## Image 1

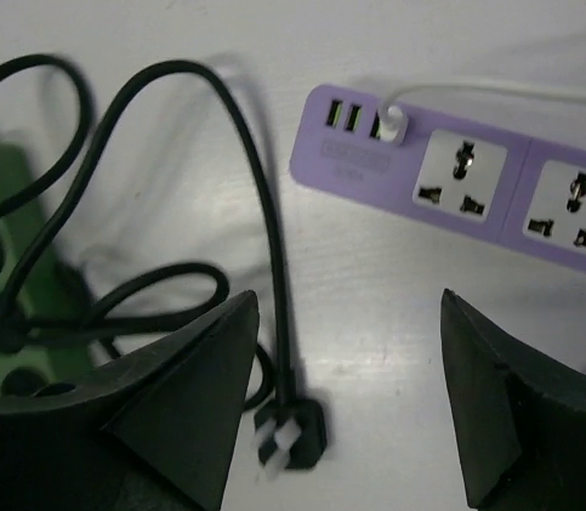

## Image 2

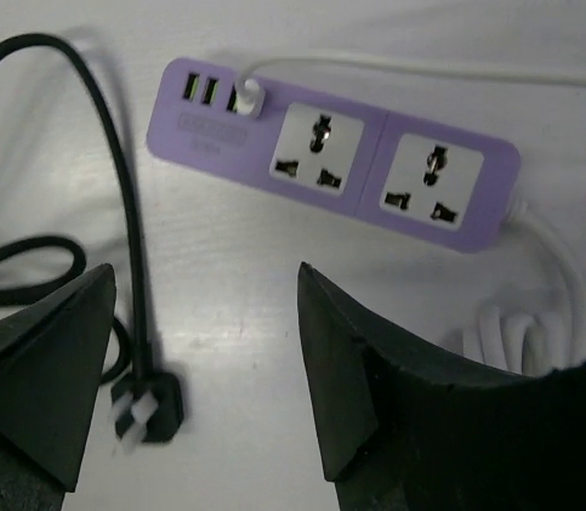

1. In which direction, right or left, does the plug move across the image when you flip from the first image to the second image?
Left
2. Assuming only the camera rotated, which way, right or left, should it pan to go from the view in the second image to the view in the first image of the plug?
Left
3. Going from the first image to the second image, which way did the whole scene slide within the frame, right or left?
Left
